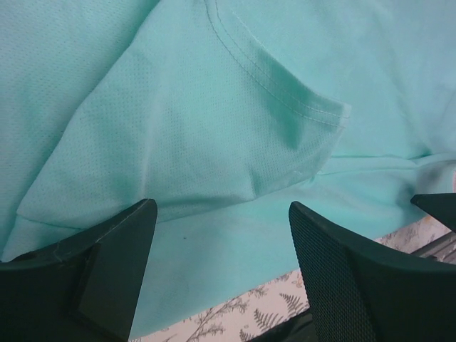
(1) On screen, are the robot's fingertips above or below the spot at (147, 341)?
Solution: Above.
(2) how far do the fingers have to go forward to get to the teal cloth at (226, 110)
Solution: ~2.1 in.
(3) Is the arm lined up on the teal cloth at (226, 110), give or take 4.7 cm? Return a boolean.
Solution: True
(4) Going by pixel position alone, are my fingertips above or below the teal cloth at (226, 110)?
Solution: Below.
